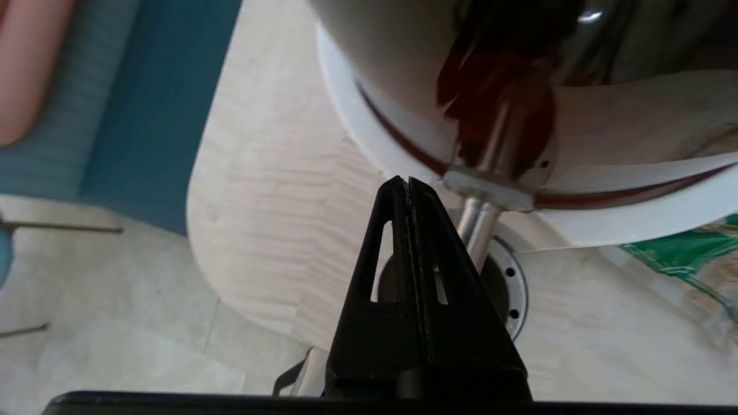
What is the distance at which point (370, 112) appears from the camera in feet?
0.463

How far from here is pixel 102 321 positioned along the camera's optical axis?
1469mm

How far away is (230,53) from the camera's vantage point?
47.3cm

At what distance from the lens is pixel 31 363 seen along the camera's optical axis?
61.55 inches

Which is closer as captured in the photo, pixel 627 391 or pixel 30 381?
pixel 627 391

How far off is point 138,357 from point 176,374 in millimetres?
193

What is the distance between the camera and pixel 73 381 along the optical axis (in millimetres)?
1479

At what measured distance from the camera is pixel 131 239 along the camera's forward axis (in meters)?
1.462

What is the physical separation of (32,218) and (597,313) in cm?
214.2

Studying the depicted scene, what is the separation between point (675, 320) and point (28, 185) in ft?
3.778

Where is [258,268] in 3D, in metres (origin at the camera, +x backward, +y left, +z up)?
(-0.424, 0.129, -0.068)

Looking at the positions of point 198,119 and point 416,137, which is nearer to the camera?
point 416,137

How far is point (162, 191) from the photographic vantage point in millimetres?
838

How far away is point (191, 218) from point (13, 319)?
6.136ft

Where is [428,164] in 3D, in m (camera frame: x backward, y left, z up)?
(-0.133, -0.021, 0.016)

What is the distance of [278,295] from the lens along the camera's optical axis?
0.413m

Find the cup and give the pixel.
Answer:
(493,282)

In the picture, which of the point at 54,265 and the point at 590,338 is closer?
the point at 590,338

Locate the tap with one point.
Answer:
[481, 231]
